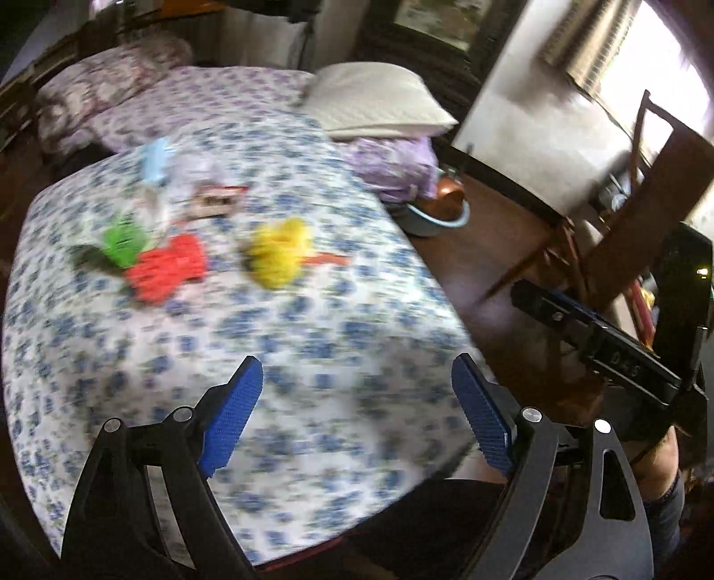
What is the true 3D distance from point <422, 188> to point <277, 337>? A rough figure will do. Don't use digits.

forty-seven centimetres

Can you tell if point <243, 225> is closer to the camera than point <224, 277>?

no

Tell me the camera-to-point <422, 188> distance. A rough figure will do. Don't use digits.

fifty-five centimetres

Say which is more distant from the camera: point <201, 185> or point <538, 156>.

point <538, 156>

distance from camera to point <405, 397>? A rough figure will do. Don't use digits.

twenty centimetres

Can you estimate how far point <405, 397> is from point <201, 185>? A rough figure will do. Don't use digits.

twenty-eight centimetres

